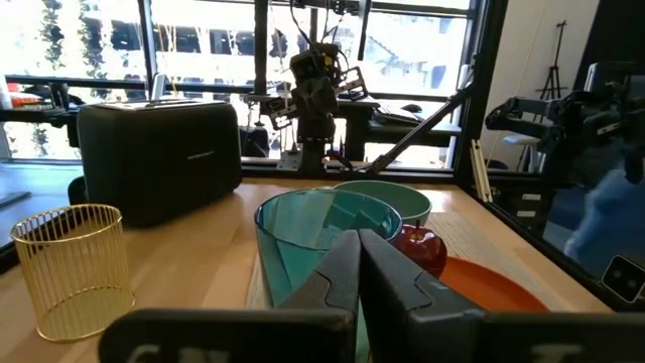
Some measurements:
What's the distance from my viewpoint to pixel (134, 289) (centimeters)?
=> About 36.5 centimeters.
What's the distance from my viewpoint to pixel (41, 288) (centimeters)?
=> About 29.5 centimeters.
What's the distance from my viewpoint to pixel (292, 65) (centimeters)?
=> About 61.0 centimeters.
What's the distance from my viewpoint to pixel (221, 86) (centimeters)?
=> About 310.6 centimeters.
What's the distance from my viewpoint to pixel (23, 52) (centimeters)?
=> About 280.0 centimeters.
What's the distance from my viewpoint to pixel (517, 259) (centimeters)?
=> About 48.0 centimeters.
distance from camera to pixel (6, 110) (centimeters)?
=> About 190.5 centimeters.
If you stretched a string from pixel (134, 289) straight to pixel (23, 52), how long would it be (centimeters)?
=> About 364.6 centimeters.
